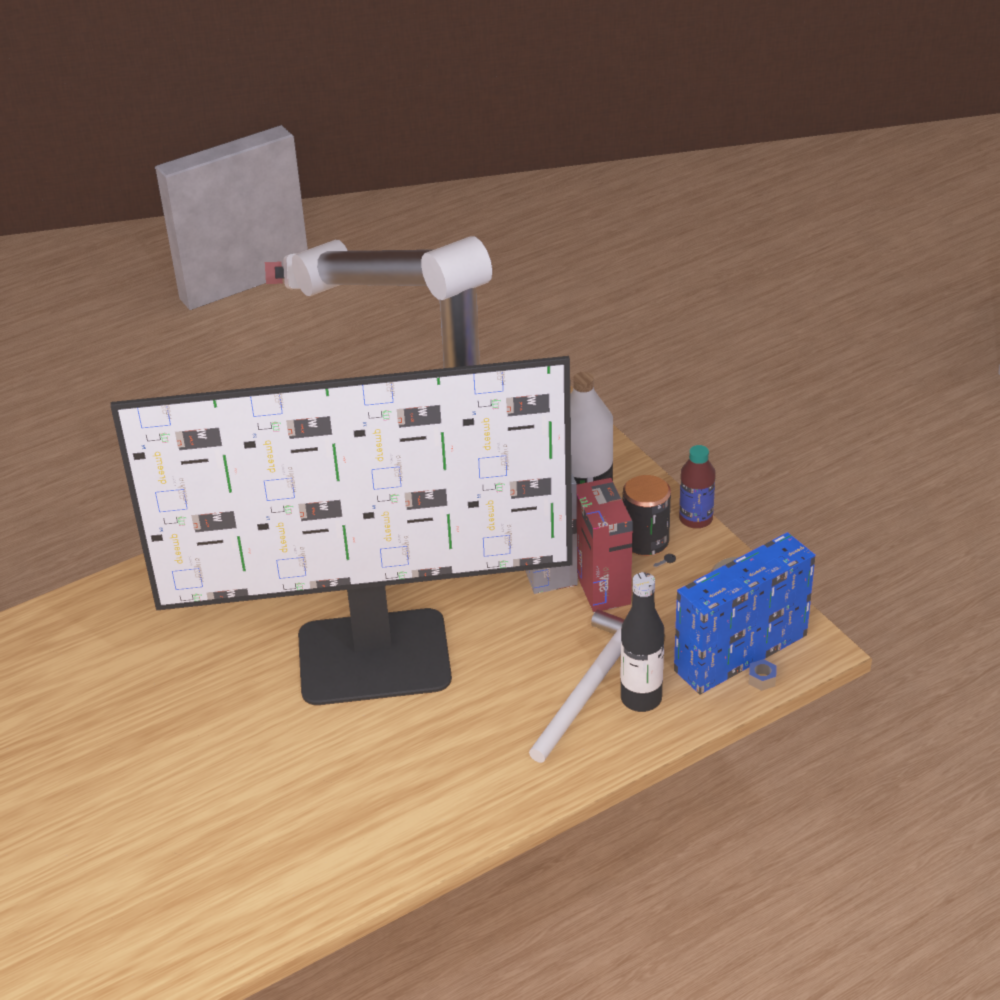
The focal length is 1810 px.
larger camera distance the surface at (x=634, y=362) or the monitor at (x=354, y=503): the surface at (x=634, y=362)
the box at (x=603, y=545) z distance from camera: 2.7 m
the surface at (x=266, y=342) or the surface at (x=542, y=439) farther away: the surface at (x=266, y=342)
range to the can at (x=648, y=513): 2.8 m
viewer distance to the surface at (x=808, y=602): 2.6 m
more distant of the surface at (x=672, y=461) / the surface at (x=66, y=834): the surface at (x=672, y=461)
